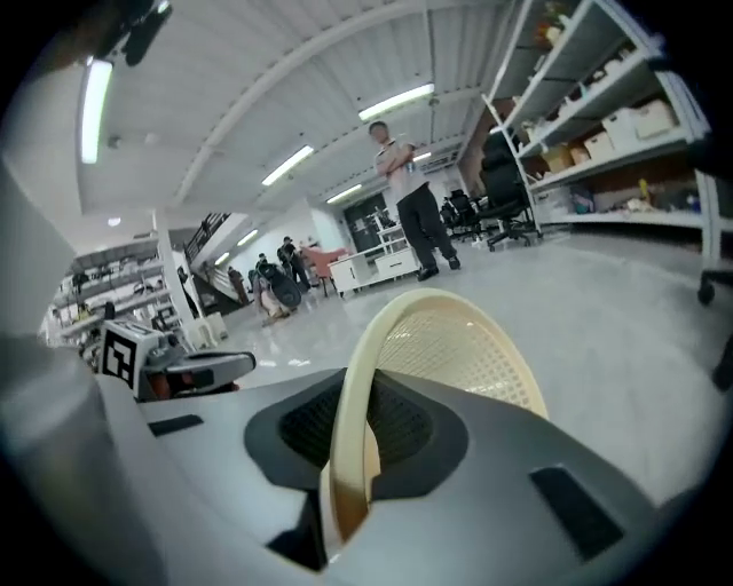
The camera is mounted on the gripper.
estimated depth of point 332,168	4.06 m.
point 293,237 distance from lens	5.32 m.
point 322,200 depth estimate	5.44 m.
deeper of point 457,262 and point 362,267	Point 362,267.
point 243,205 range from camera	3.80 m.
